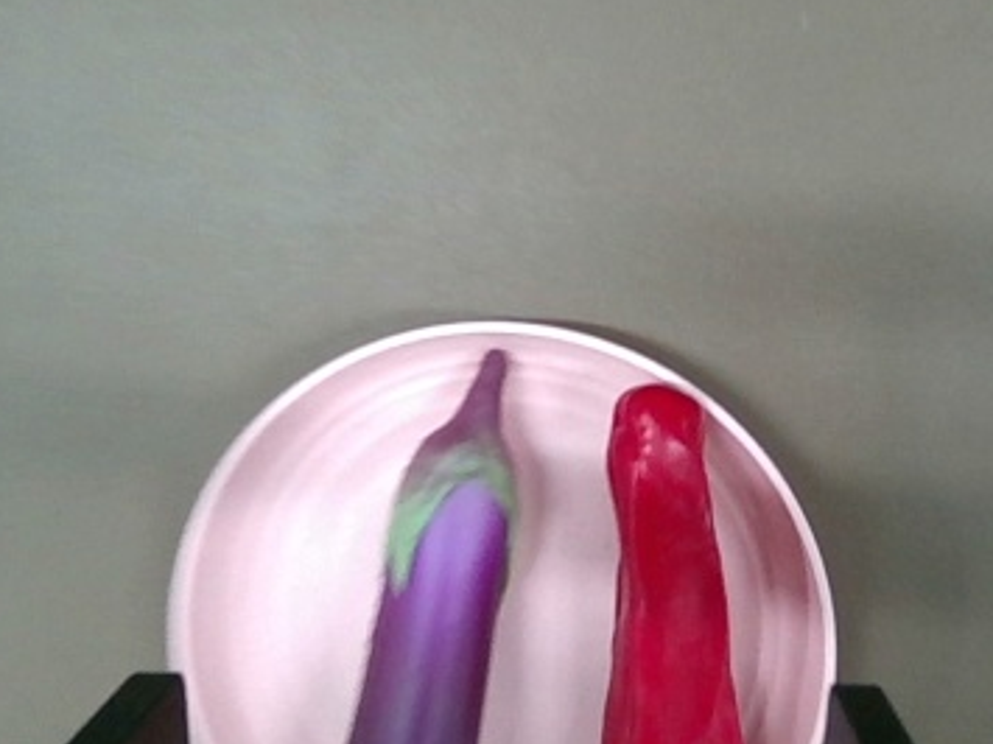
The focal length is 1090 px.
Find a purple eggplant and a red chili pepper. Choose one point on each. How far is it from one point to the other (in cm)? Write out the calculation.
Purple eggplant: at (429, 717), depth: about 29.6 cm
Red chili pepper: at (675, 616), depth: about 29.9 cm
Offset in the image plane: about 7.3 cm
Depth offset = 29.9 - 29.6 = 0.3 cm
Total distance = sqrt(offset in the image plane^2 + depth offset^2) = sqrt(7.3^2 + 0.3^2) = 7.3 cm
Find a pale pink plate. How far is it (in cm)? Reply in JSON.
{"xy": [275, 605], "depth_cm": 34.3}
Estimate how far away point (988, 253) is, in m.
0.321
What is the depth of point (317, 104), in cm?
33.3
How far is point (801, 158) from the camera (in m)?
0.323
